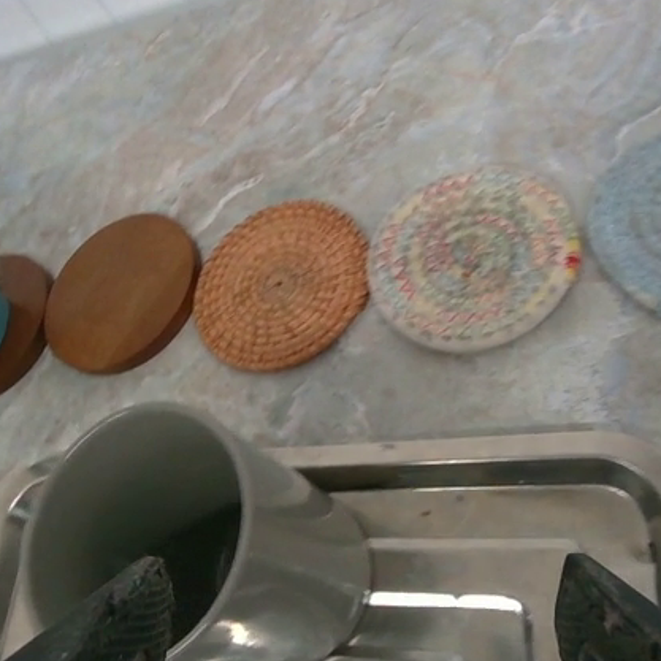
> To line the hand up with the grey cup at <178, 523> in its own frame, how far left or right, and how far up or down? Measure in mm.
71 to the left, 90 down
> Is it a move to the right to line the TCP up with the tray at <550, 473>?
Yes
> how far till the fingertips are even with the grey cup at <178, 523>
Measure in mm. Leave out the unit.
120
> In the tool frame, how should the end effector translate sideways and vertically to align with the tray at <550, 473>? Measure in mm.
79 to the right, 79 down
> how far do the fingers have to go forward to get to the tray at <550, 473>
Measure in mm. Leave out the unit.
140
